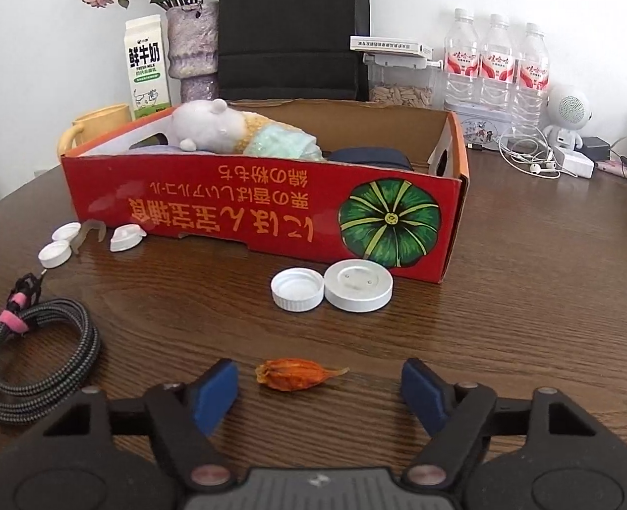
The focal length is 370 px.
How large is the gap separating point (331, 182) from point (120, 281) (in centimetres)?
15.6

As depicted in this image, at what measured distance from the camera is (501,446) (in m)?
0.118

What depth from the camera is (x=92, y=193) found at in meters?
0.274

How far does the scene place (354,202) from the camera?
0.208 m

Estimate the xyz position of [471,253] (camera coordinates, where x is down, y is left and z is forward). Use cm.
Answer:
(-0.2, -11.7, 25.5)

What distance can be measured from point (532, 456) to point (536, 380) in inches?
5.08

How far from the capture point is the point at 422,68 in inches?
18.78

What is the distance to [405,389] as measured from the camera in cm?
13.0

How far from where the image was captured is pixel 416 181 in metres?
0.189

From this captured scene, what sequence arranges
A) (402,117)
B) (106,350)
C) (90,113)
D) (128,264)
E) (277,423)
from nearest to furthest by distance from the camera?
(277,423), (106,350), (128,264), (402,117), (90,113)

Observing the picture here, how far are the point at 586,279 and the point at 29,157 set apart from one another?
1589 mm

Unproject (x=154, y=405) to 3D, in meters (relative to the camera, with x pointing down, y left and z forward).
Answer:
(0.035, 0.039, 0.078)

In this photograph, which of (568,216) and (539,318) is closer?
(539,318)

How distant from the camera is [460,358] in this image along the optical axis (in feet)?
0.563

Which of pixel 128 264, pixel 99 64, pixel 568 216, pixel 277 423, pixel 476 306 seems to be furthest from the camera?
pixel 99 64

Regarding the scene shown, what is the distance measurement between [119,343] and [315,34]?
0.532 meters

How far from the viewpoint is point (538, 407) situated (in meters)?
0.070

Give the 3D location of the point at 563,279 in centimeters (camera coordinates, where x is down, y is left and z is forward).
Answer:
(1.5, -18.4, 22.6)

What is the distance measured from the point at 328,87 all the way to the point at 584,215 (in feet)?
1.378

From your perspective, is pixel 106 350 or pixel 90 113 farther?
pixel 90 113

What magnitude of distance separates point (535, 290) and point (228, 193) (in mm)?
214

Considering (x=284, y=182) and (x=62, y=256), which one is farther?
(x=62, y=256)

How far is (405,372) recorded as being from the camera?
0.131 meters
